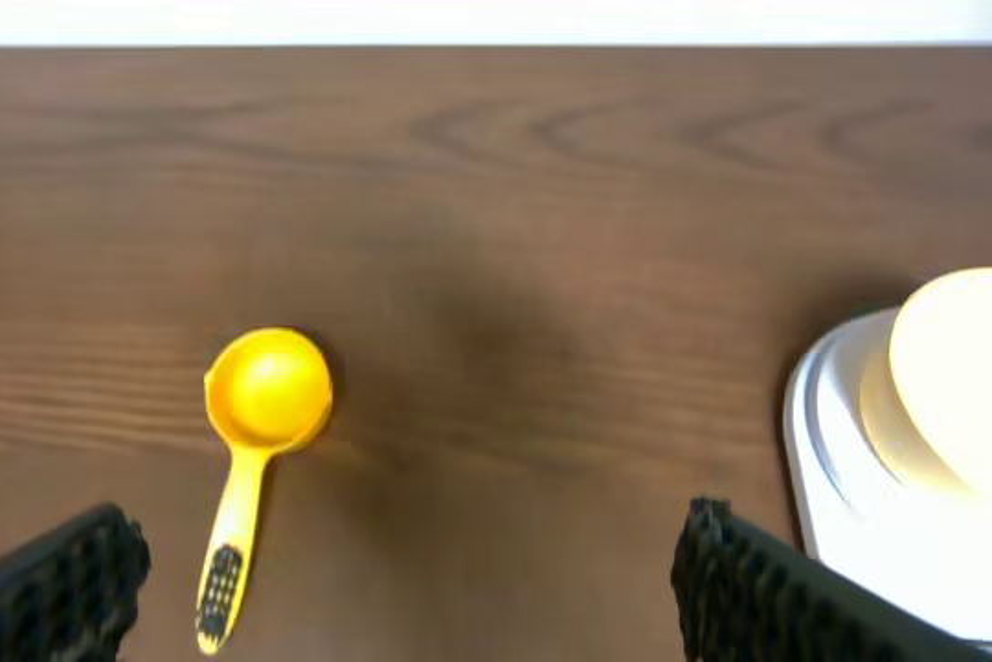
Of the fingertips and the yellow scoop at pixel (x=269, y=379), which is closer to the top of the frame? The yellow scoop at pixel (x=269, y=379) is nearer the top of the frame than the fingertips.
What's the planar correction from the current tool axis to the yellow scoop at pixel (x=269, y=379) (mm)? Move the gripper 78mm to the left and 94mm down.
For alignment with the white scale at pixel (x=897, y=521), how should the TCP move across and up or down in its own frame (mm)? Aligning the claw with the white scale at pixel (x=897, y=521) in the gripper's own frame takes 213mm to the right and 117mm down.
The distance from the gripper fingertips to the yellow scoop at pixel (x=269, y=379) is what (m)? 0.241m from the fingertips.
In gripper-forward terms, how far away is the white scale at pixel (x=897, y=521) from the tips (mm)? 126mm along the approach axis.
